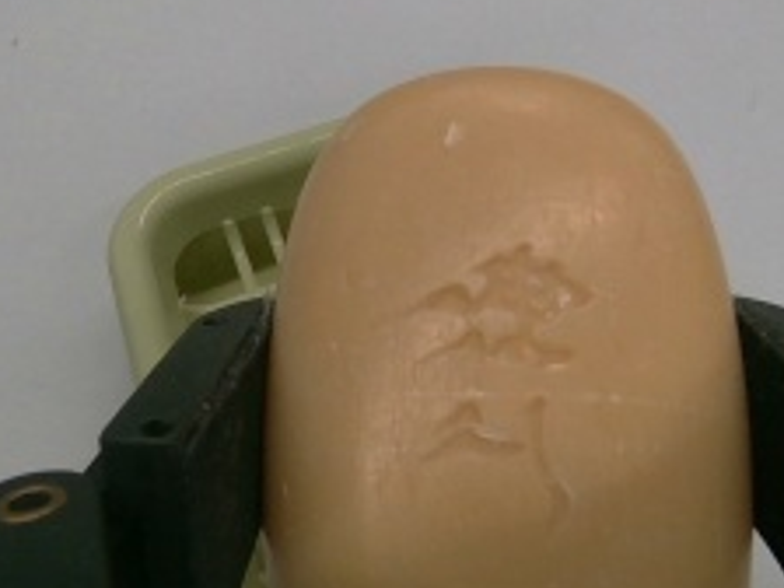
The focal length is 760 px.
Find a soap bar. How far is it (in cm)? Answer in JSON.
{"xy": [512, 474], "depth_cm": 7.3}
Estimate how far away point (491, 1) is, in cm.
22.9
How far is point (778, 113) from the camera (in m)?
0.210
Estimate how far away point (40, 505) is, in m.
0.067
